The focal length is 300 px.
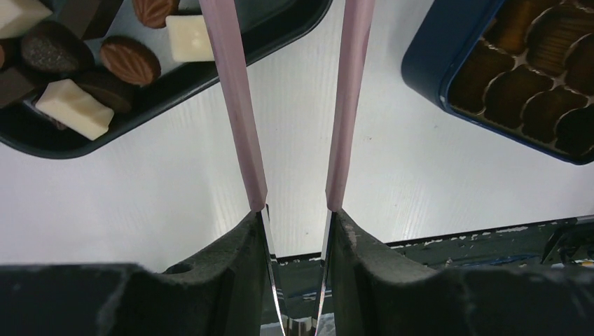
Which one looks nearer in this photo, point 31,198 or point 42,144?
point 42,144

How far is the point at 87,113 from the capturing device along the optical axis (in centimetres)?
18.7

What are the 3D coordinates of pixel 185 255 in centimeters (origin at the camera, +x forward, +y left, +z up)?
(31.1, 11.9, -8.9)

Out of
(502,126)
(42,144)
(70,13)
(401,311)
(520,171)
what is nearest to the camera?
(401,311)

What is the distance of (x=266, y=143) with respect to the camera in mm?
256

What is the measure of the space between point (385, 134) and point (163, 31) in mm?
192

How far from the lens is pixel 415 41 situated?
22.6 cm

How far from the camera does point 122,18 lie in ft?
0.615

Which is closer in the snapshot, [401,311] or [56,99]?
[401,311]

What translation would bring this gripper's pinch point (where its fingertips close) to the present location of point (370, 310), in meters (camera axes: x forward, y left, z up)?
(-0.093, -0.015, -0.008)

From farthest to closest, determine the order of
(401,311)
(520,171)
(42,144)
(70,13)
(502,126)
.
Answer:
(520,171) > (502,126) > (42,144) > (70,13) > (401,311)

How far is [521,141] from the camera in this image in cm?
23.3

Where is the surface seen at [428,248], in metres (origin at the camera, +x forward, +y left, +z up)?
(0.379, -0.159, -0.099)

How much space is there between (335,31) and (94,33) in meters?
0.152

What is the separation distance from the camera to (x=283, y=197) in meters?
0.292

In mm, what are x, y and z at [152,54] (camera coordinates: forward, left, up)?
(199, 99, 76)

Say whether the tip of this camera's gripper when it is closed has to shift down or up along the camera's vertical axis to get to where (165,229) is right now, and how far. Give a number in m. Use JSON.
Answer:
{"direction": "down", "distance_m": 0.039}

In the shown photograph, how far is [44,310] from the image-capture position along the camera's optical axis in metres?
0.031

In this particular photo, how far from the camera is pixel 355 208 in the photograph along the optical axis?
1.041ft

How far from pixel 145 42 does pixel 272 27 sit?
0.084 meters

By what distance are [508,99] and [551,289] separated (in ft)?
0.771

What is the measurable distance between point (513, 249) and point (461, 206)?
0.145 m

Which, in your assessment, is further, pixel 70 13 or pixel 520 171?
pixel 520 171

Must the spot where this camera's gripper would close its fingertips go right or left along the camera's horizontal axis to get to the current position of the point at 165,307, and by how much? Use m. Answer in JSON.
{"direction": "left", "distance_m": 0.016}

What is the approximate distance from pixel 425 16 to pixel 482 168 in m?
0.179

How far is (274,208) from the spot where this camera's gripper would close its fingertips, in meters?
0.152

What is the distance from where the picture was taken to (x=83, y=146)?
204mm
